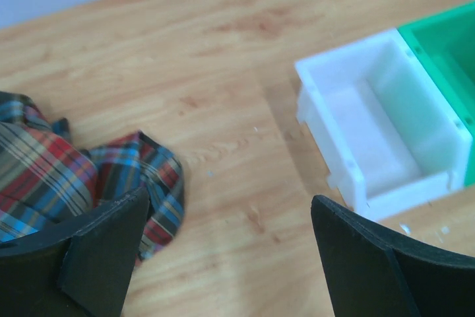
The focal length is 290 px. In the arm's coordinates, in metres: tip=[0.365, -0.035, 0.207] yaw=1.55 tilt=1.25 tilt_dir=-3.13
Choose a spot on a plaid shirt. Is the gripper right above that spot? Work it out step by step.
Plaid shirt: at (24, 181)
Spot straight below the gripper: (247, 239)
Offset right in the picture ≈ -0.200 m
Offset up in the picture ≈ 0.036 m
Picture right, in the arm's axes = (cos(yaw), sin(yaw)) = (cos(1.55), sin(1.55)) = (0.021, 1.000)
Picture up, in the arm's axes = (-sin(yaw), cos(yaw)) = (-1.000, 0.021)
Move = offset right × picture right + offset up × picture up = -0.200 × (0.021, 1.000) + 0.036 × (-1.000, 0.021) = (-0.040, -0.199) m
New position = tip + move = (0.365, -0.035) + (-0.040, -0.199) = (0.325, -0.234) m
Distance to move = √((-0.040)² + (-0.199)²) = 0.203 m
Lined up (within 0.02 m)? 0.203 ≥ 0.02, so no
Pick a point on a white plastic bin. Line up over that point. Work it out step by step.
White plastic bin: at (392, 137)
Spot straight below the gripper: (247, 239)
Offset right in the picture ≈ 0.179 m
Offset up in the picture ≈ 0.123 m
Picture right, in the arm's axes = (cos(yaw), sin(yaw)) = (cos(1.55), sin(1.55)) = (0.021, 1.000)
Picture up, in the arm's axes = (-sin(yaw), cos(yaw)) = (-1.000, 0.021)
Move = offset right × picture right + offset up × picture up = 0.179 × (0.021, 1.000) + 0.123 × (-1.000, 0.021) = (-0.119, 0.182) m
New position = tip + move = (0.365, -0.035) + (-0.119, 0.182) = (0.246, 0.147) m
Distance to move = √((-0.119)² + 0.182²) = 0.217 m
Lined up before the move (within 0.02 m)? 0.217 ≥ 0.02, so no
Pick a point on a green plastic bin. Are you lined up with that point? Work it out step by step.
Green plastic bin: at (454, 39)
Spot straight below the gripper: (247, 239)
Offset right in the picture ≈ 0.265 m
Offset up in the picture ≈ 0.243 m
Picture right, in the arm's axes = (cos(yaw), sin(yaw)) = (cos(1.55), sin(1.55)) = (0.021, 1.000)
Picture up, in the arm's axes = (-sin(yaw), cos(yaw)) = (-1.000, 0.021)
Move = offset right × picture right + offset up × picture up = 0.265 × (0.021, 1.000) + 0.243 × (-1.000, 0.021) = (-0.237, 0.270) m
New position = tip + move = (0.365, -0.035) + (-0.237, 0.270) = (0.128, 0.235) m
Distance to move = √((-0.237)² + 0.270²) = 0.359 m
Lined up (within 0.02 m)? 0.359 ≥ 0.02, so no
